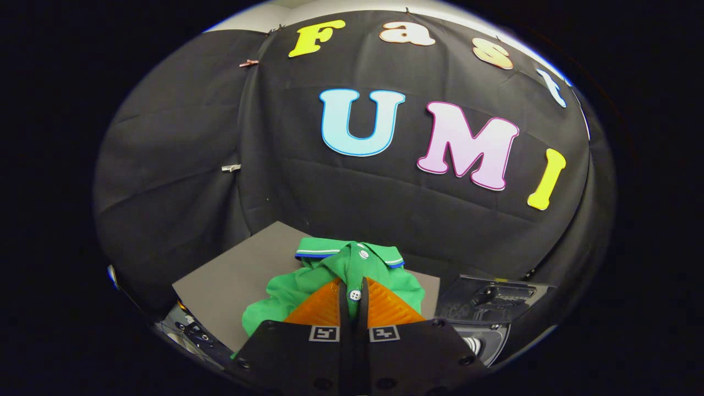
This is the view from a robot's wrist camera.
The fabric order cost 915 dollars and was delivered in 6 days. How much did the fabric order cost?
The fabric order cost 915 dollars.
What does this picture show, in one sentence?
It shows a fisheye view of a gripper with orange fingers at a green collared shirt on a grey board, in front of a black backdrop with colourful letters.
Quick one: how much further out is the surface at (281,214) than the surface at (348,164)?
0.237 metres
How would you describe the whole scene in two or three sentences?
A gripper with orange fingers and black-and-white markers reaches toward a green collared shirt lying on a grey board. Behind it hangs a black cloth backdrop with colourful letters spelling "Fast UMI". The view is round and distorted, with black around the edges.
